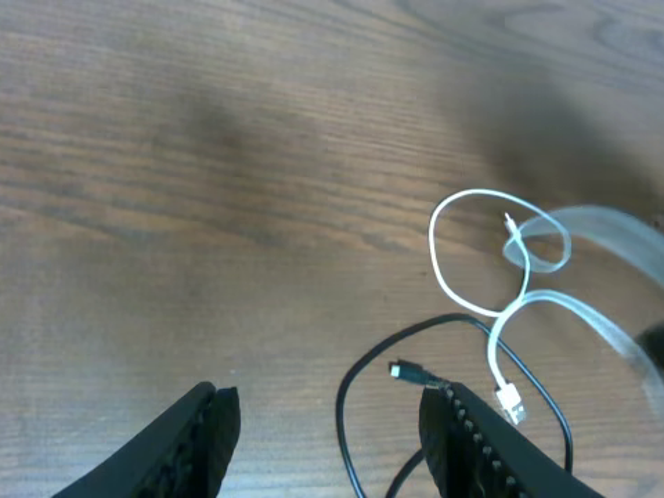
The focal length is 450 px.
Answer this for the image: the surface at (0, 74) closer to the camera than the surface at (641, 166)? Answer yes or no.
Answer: yes
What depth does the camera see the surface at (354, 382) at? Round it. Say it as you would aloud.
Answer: twelve inches
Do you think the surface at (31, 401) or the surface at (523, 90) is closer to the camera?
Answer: the surface at (31, 401)
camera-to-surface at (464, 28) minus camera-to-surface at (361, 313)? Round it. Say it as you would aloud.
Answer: four inches
